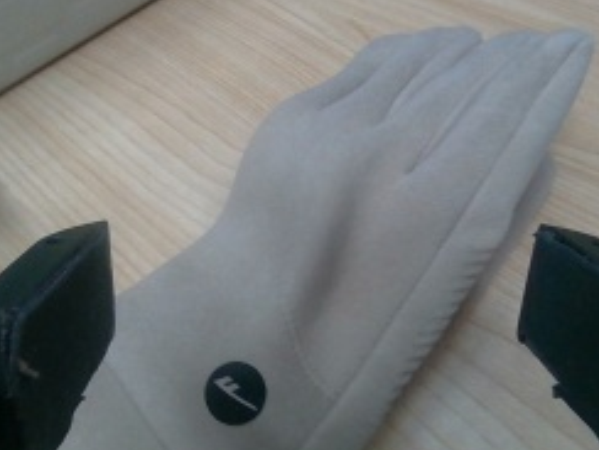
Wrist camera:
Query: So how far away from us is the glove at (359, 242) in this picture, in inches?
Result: 6.2 in.
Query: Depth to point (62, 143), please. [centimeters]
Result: 23.0 cm.
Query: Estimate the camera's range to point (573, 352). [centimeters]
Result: 8.4 cm.
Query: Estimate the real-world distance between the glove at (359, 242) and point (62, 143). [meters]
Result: 0.148 m.
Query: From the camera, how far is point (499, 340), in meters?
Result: 0.164 m.
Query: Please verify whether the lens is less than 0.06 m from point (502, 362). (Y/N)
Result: N.
